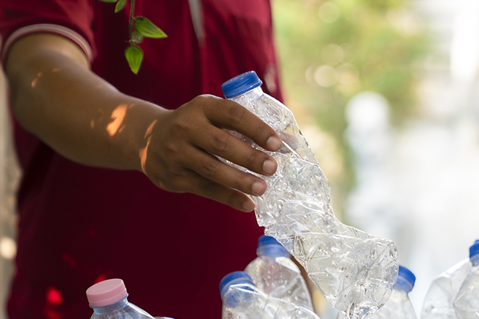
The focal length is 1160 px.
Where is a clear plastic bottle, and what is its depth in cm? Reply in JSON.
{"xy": [312, 215], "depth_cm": 99.6}
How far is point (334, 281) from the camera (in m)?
0.98
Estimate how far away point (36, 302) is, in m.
1.25
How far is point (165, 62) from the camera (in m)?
1.23
